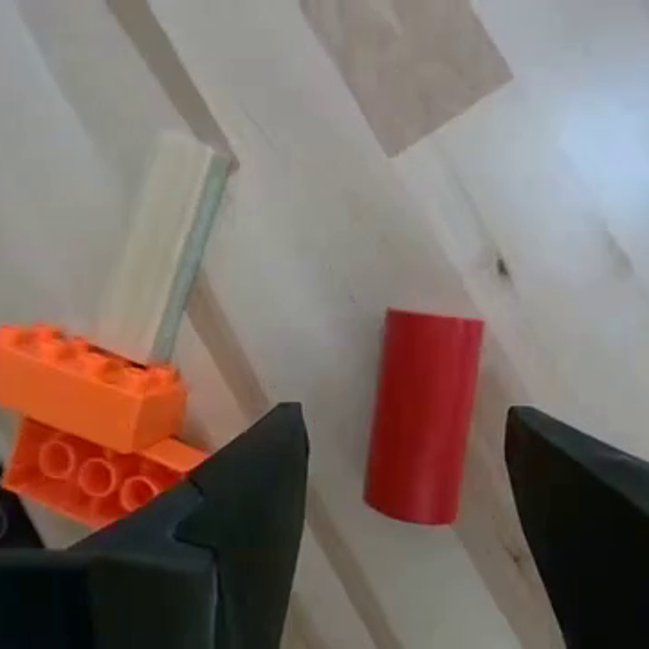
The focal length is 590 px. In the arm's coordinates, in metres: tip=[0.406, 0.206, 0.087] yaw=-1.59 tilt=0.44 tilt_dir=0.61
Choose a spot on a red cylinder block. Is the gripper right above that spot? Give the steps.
Red cylinder block: at (422, 415)
Spot straight below the gripper: (446, 393)
Gap right in the image ≈ -0.007 m
Gap up in the image ≈ -0.006 m
Image right, in the arm's axes = (cos(yaw), sin(yaw)) = (cos(-1.59), sin(-1.59)) = (-0.019, -1.000)
Image up, in the arm's axes = (-sin(yaw), cos(yaw)) = (1.000, -0.019)
Move = gap right × image right + gap up × image up = -0.007 × (-0.019, -1.000) + (-0.006) × (1.000, -0.019) = (-0.006, 0.007) m
Target = tip + move = (0.406, 0.206) + (-0.006, 0.007) = (0.400, 0.213) m
Distance to move = √((-0.006)² + 0.007²) = 0.009 m
Lined up (within 0.02 m)? 0.009 < 0.02, so yes
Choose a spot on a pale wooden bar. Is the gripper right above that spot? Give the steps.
Pale wooden bar: at (170, 229)
Spot straight below the gripper: (446, 393)
Gap right in the image ≈ -0.094 m
Gap up in the image ≈ 0.051 m
Image right, in the arm's axes = (cos(yaw), sin(yaw)) = (cos(-1.59), sin(-1.59)) = (-0.019, -1.000)
Image up, in the arm's axes = (-sin(yaw), cos(yaw)) = (1.000, -0.019)
Move = gap right × image right + gap up × image up = -0.094 × (-0.019, -1.000) + 0.051 × (1.000, -0.019) = (0.053, 0.093) m
Target = tip + move = (0.406, 0.206) + (0.053, 0.093) = (0.459, 0.299) m
Distance to move = √(0.053² + 0.093²) = 0.107 m
Lined up (within 0.02 m)? 0.107 ≥ 0.02, so no
